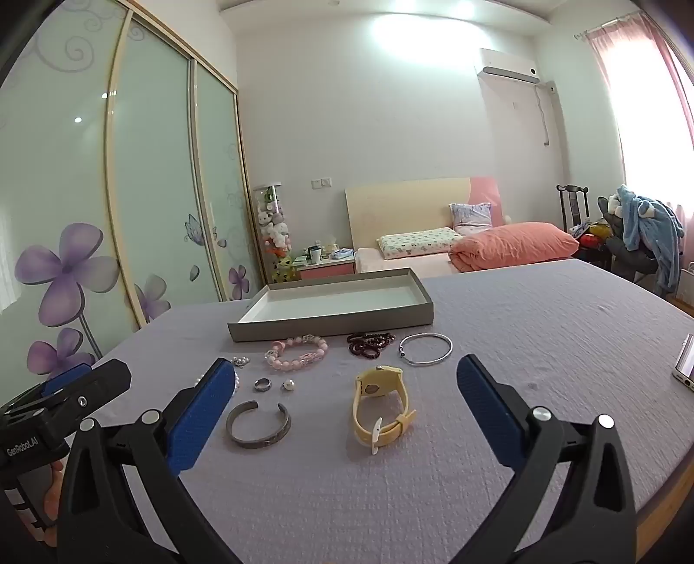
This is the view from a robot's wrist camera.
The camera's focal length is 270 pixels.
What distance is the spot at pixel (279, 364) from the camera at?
Approximately 1.1 feet.
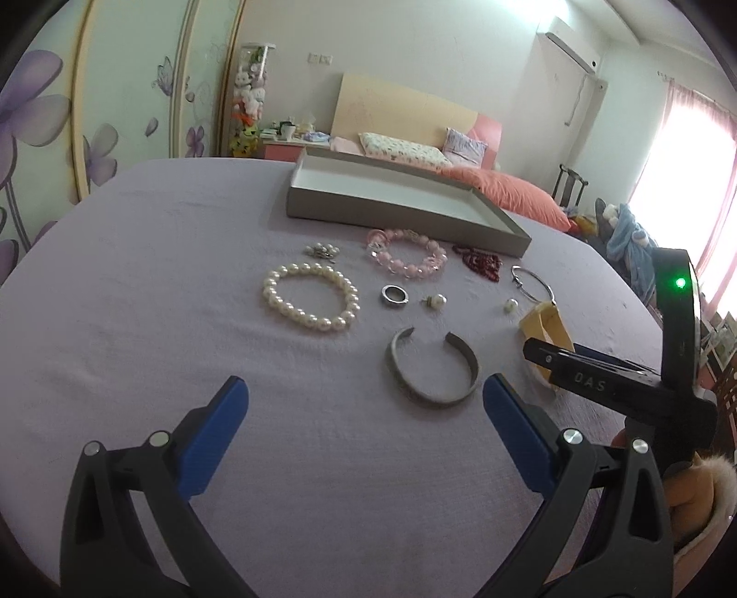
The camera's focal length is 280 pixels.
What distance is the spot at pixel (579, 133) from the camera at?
Approximately 7.1 feet.
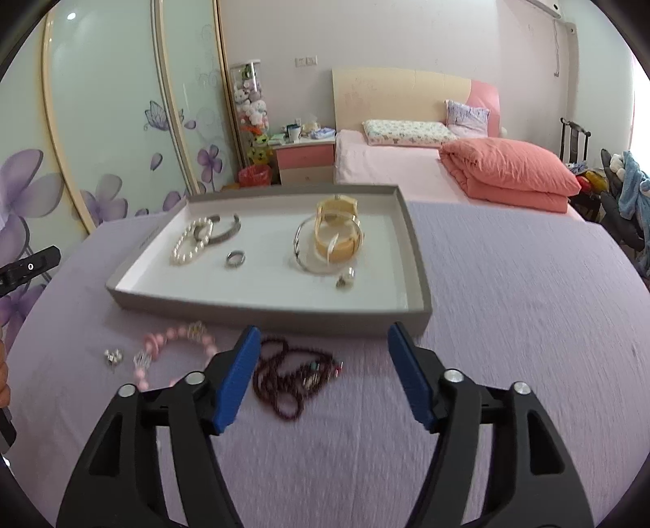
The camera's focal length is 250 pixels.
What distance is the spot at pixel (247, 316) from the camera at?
Approximately 0.6 feet.
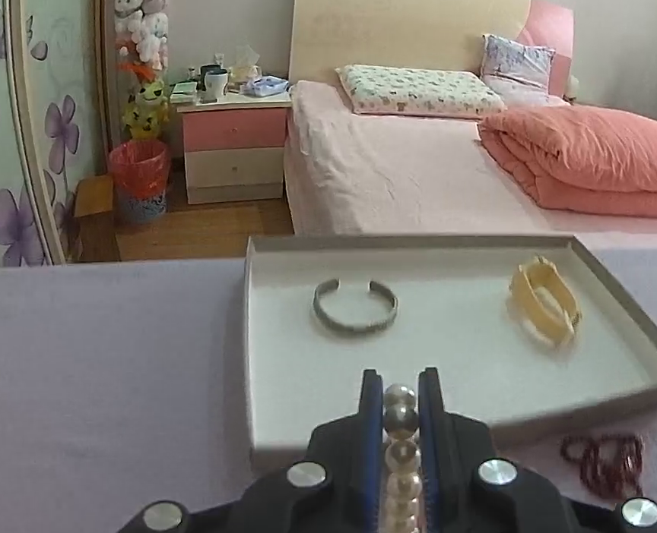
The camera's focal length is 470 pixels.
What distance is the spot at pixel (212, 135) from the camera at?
Approximately 6.1 feet.
